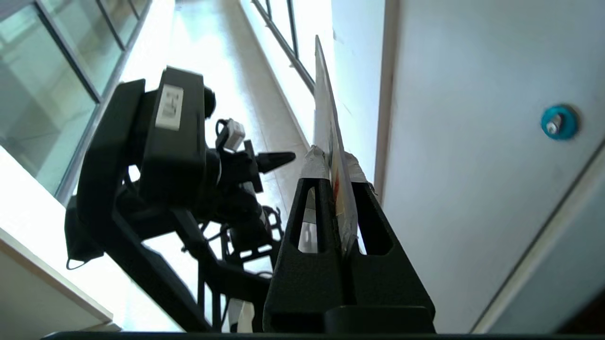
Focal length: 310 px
Depth estimate for the lock seen at x=558, y=122, please. Roughly 408 millimeters.
How far off is the spot at pixel x=581, y=287 from whoever took this picture? It's about 405 millimeters away.
What is the depth value of the spot at pixel x=468, y=242? The spot at pixel x=468, y=242 sits about 673 millimeters away.
need distance the spot at pixel x=581, y=287 to the lock seen at x=558, y=122 The distance is about 226 millimeters.
Find the real distance, not the image one, between the spot at pixel x=468, y=242 and the spot at pixel x=460, y=41. Roughly 424 millimeters.
please estimate depth for the spot at pixel x=271, y=165 It's about 550 millimeters away.
I want to know how far the spot at pixel x=272, y=161 is from the camera. Maybe 552 millimeters.
